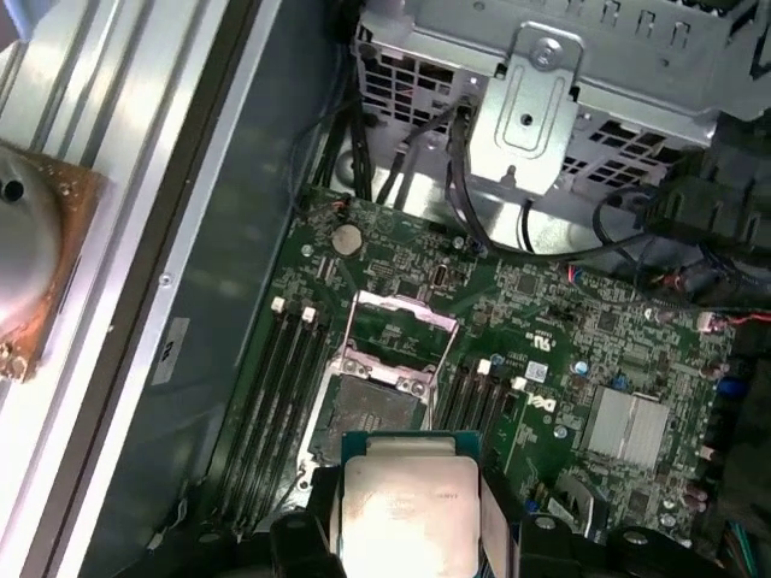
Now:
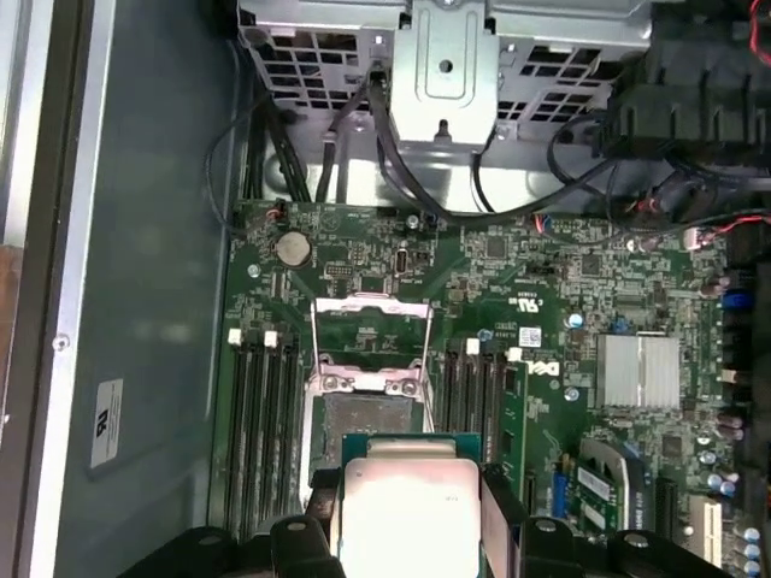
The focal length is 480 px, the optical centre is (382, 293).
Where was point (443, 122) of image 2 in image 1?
[512, 167]
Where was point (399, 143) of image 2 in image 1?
[468, 175]
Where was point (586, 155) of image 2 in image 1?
[628, 224]
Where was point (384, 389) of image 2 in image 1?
[396, 384]
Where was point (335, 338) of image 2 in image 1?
[363, 328]
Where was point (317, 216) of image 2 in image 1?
[374, 216]
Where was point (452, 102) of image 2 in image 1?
[524, 152]
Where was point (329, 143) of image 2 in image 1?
[400, 153]
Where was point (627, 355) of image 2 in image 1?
[619, 410]
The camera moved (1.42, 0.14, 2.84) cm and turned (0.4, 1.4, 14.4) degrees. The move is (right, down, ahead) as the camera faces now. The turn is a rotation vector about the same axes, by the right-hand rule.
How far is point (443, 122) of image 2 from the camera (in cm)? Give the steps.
Same point in image 1: (512, 167)
Lens distortion: small
Corrected for the turn = (512, 167) rotated by (-0.4, -1.4, -14.4) degrees = (465, 145)
Parallax in y = 145 - 122 = 23 px
Pixels from centre = 145 - 293 = -148 px
Depth = (focal length * move down - pixels from centre * move ahead) / parallax = (480 * 0.14 - (-148) * 2.84) / 23 = (67.2 - (-420.32)) / 23 = 487.52 / 23 = 21.2 cm
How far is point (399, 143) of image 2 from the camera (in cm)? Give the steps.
Same point in image 1: (468, 175)
Lens distortion: small
Corrected for the turn = (468, 175) rotated by (-0.4, -1.4, -14.4) degrees = (425, 163)
Parallax in x = 425 - 399 = 26 px
Pixels from centre = 425 - 382 = 43 px
Depth = (focal length * move right - pixels from centre * move ahead) / parallax = (480 * 1.42 - 43 * 2.84) / 26 = (681.6 - 122.12) / 26 = 559.48 / 26 = 21.5 cm
